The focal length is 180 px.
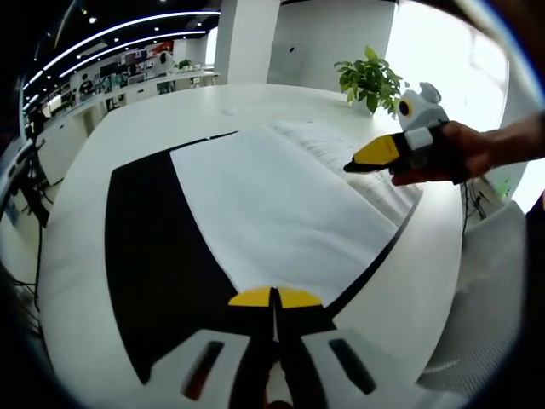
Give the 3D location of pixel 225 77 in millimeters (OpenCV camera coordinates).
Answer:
(-750, -1918, 2152)

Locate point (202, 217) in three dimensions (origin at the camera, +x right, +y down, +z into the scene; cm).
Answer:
(-7.2, 1.3, 16.7)

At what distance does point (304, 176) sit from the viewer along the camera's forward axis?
23.0cm

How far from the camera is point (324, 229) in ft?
0.57

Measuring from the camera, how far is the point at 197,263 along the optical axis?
134 millimetres

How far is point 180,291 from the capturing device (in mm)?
113

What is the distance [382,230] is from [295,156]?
163 millimetres

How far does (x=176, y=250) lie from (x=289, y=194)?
133mm

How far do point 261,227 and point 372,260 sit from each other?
0.12 m

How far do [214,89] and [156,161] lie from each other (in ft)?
2.26

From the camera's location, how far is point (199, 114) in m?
0.39

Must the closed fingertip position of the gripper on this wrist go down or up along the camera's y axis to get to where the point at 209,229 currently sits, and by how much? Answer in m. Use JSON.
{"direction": "up", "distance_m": 0.035}

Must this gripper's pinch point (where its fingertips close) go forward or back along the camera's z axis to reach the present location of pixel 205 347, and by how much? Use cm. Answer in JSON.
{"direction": "back", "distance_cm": 6.9}

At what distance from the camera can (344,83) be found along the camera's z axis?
2.416 ft

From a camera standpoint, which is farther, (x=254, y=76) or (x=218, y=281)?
(x=254, y=76)

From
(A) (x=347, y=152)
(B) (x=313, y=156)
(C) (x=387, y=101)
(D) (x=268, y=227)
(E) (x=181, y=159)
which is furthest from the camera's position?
(C) (x=387, y=101)

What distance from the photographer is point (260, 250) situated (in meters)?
0.15

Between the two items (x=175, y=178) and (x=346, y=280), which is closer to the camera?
(x=346, y=280)

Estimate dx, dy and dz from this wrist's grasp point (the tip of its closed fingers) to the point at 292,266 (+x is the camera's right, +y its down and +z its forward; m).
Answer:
(0.011, -0.007, 0.027)

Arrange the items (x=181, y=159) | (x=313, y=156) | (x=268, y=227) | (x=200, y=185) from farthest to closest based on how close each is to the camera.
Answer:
(x=313, y=156) → (x=181, y=159) → (x=200, y=185) → (x=268, y=227)

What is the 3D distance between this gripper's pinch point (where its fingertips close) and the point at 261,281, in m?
0.02

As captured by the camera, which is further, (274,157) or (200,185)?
(274,157)

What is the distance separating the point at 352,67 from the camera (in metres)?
0.67

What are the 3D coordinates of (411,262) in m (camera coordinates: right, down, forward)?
(0.162, 0.069, 0.158)

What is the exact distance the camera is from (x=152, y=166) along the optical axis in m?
0.22

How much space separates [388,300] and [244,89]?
88.7cm

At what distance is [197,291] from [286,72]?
3.58 m
